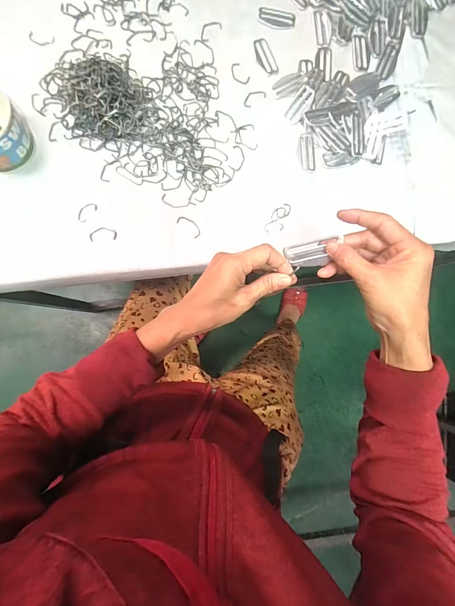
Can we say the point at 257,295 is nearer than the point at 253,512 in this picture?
No

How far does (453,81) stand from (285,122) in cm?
29.4

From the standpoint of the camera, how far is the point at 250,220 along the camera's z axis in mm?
453

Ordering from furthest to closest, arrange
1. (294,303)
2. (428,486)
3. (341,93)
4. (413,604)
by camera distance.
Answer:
(294,303)
(341,93)
(428,486)
(413,604)

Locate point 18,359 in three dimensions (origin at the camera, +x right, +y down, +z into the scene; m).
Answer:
(-0.759, 0.206, 1.115)

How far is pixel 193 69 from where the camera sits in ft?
1.504

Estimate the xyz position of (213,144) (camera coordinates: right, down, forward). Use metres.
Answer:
(-0.021, -0.235, 0.454)

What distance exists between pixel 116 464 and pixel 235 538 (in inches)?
5.18

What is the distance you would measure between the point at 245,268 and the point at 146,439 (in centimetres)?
22.9

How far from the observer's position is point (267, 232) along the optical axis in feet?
1.486

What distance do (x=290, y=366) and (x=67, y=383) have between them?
1.590 feet

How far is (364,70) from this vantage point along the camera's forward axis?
1.591ft

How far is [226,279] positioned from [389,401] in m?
0.193

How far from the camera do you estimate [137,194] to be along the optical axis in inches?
17.27

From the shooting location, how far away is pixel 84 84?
412 millimetres

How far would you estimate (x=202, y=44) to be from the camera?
0.461 m

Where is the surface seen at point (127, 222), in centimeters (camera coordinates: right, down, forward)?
(-14.1, -11.3, 43.3)

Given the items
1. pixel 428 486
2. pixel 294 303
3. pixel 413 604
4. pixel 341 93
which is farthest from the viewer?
pixel 294 303

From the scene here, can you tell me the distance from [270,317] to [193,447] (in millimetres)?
993

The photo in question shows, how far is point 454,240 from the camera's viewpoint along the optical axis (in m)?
0.483

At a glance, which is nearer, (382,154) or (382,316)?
(382,316)

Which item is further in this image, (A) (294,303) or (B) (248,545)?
(A) (294,303)

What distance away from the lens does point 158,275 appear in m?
0.446
